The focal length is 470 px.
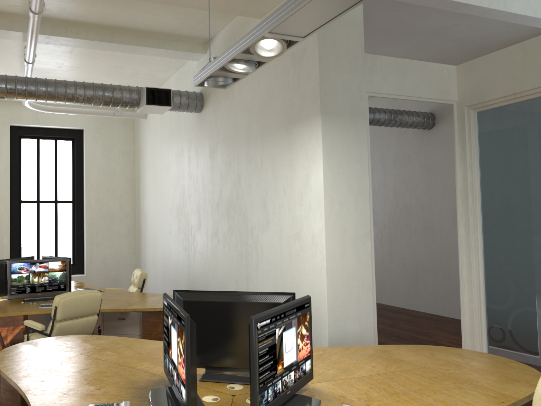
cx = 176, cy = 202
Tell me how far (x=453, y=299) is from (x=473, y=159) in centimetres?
445

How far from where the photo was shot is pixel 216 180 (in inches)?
262

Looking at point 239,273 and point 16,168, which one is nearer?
point 239,273

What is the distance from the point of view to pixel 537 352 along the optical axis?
4.38m

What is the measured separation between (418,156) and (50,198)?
42.8 ft

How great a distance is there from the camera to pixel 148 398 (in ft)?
8.84

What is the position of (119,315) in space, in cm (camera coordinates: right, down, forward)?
(-73, 143, 596)

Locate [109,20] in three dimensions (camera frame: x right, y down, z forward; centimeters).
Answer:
(-89, -240, 617)

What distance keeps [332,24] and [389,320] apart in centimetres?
578

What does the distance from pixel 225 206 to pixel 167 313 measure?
367 centimetres

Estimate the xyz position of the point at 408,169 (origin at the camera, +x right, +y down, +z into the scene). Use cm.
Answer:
(459, -66, 931)

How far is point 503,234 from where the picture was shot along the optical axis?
15.3 ft

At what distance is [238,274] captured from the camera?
6048 millimetres

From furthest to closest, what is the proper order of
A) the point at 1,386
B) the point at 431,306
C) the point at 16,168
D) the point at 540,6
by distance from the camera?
the point at 16,168 > the point at 431,306 > the point at 540,6 > the point at 1,386

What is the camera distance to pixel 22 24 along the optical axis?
615 cm

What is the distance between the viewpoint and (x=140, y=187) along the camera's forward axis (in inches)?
412

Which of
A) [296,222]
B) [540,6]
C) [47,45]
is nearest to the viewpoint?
[296,222]

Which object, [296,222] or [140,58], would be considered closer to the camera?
[296,222]

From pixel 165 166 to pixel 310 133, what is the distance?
449cm

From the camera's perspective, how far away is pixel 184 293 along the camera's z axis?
3153 mm

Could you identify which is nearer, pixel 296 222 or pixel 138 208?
pixel 296 222

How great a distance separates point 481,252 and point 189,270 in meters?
4.09

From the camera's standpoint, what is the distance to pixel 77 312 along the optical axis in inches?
202
